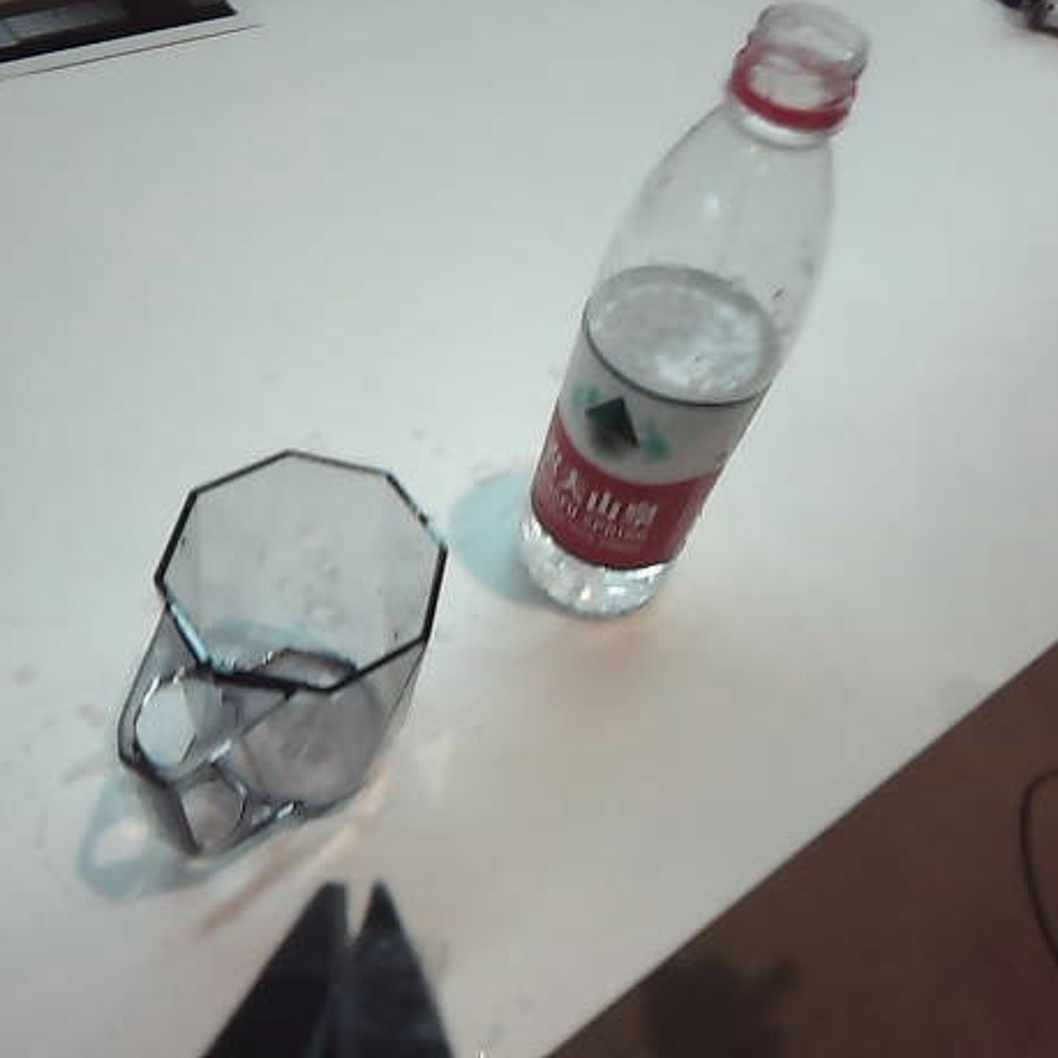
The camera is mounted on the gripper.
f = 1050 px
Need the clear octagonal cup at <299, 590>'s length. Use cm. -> Approx. 13.4 cm
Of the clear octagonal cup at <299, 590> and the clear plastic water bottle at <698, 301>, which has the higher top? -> The clear plastic water bottle
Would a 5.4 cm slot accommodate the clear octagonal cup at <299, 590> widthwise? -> No
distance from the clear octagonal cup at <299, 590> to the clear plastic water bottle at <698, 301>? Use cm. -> Approx. 16.9 cm
